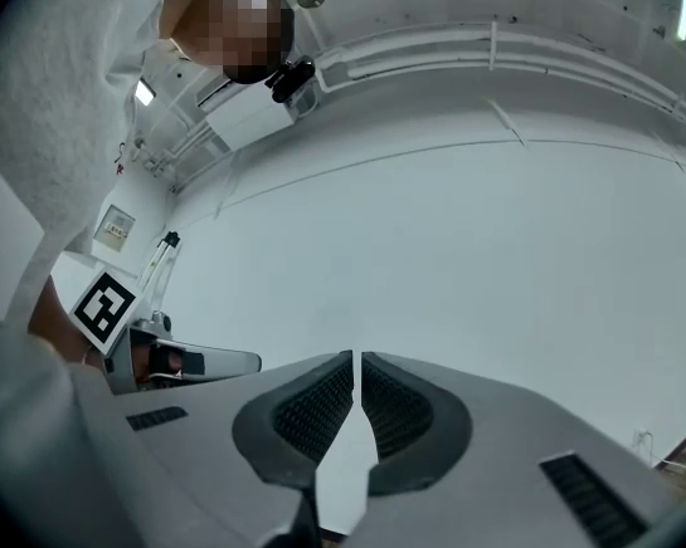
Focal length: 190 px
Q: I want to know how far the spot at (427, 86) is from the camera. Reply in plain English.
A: The camera is 1.18 m from the spot at (427, 86).
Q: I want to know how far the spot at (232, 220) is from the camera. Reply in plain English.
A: The camera is 1.35 m from the spot at (232, 220).
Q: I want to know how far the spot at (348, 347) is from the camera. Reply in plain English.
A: The camera is 0.74 m from the spot at (348, 347).
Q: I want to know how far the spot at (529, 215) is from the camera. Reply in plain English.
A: The camera is 0.61 m from the spot at (529, 215).
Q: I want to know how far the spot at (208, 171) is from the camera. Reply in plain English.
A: The camera is 2.06 m from the spot at (208, 171).
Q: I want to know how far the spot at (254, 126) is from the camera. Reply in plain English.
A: The camera is 1.33 m from the spot at (254, 126).
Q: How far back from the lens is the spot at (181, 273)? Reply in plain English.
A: That's 1.41 m.
